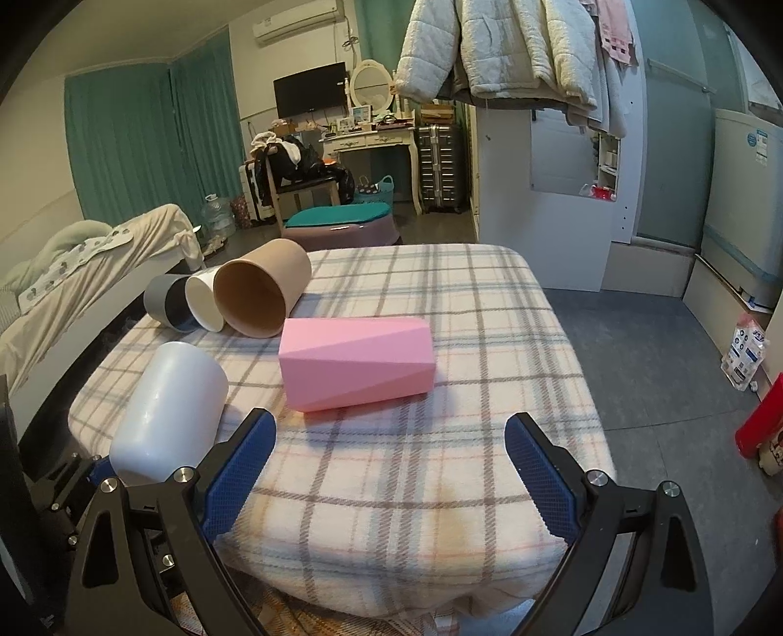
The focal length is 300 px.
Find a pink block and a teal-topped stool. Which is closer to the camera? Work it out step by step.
Pink block: pixel (335, 363), depth ≈ 17.7 cm
Teal-topped stool: pixel (360, 224), depth ≈ 72.7 cm
Comparison: 17.7 < 72.7
Closer to the camera: pink block
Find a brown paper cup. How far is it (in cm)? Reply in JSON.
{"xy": [259, 288], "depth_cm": 34.3}
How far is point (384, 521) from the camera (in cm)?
14.1
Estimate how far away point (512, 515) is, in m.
0.13
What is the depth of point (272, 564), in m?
0.12
